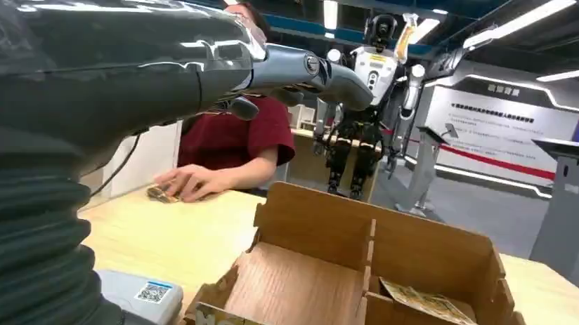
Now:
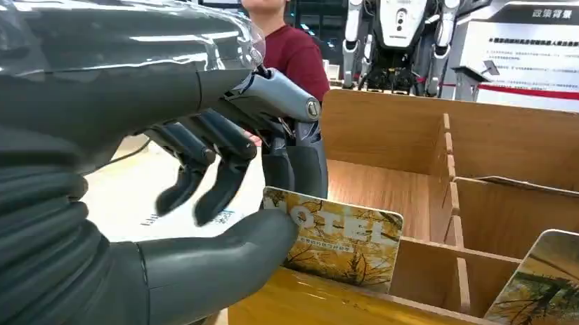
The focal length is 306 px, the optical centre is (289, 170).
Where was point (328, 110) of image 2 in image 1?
[272, 200]
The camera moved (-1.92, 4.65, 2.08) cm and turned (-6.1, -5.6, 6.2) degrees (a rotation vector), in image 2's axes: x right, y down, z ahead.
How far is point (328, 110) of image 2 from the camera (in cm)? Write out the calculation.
Same point in image 1: (272, 200)
Lens distortion: small
Corrected for the turn = (272, 200) rotated by (6.1, 5.6, -6.2) degrees = (303, 167)
Shift in y = 167 - 110 = 57 px
Pixels from centre = 167 - 170 = -3 px
Depth = (focal length * move down - pixels from centre * move ahead) / shift = (306 * 4.65 - (-3) * 2.08) / 57 = (1422.9 - (-6.24)) / 57 = 1429.14 / 57 = 25.1 cm
